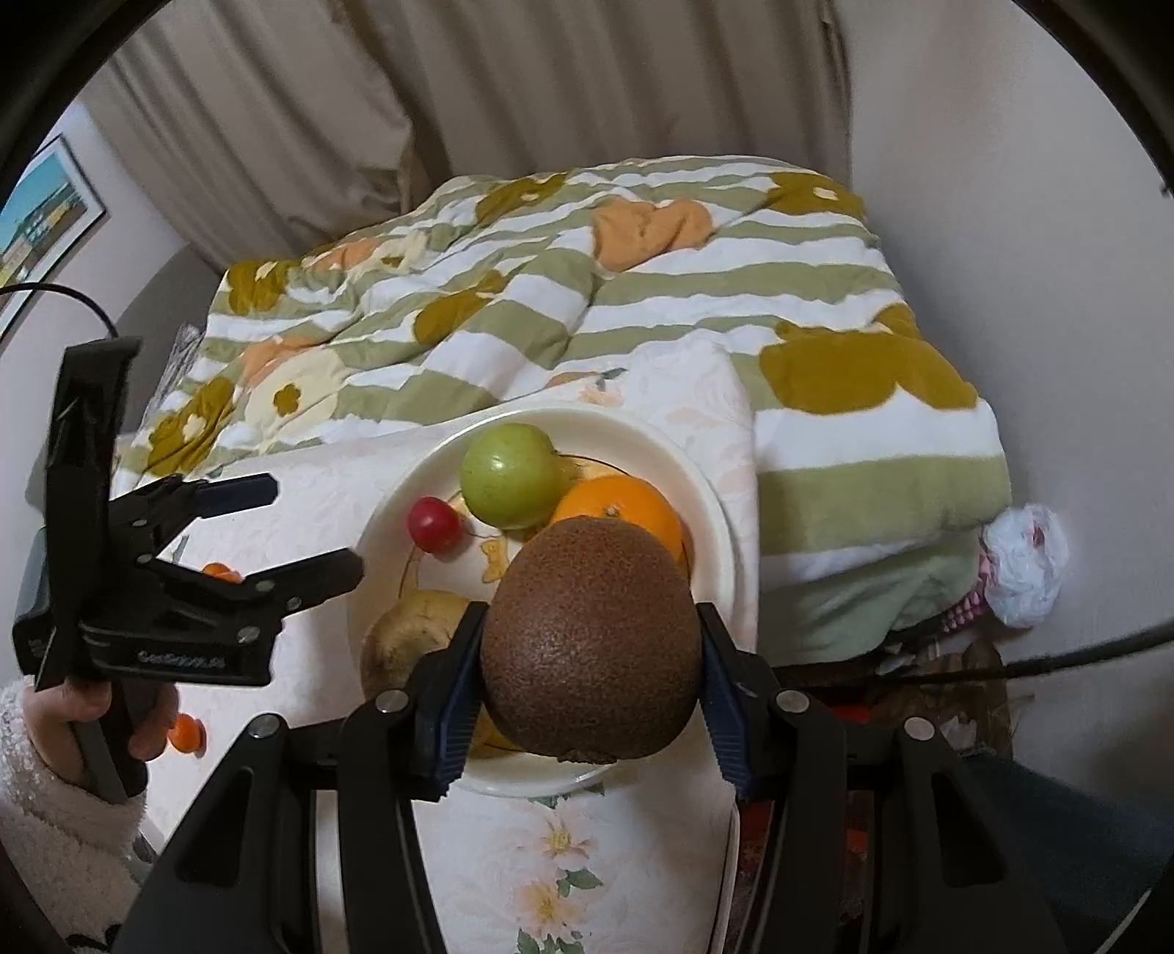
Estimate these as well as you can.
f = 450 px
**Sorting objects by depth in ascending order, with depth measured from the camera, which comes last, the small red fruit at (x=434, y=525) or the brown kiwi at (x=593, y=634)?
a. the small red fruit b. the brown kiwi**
a. the small red fruit

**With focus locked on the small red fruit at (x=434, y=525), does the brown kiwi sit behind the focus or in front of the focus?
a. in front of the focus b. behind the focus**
a. in front of the focus

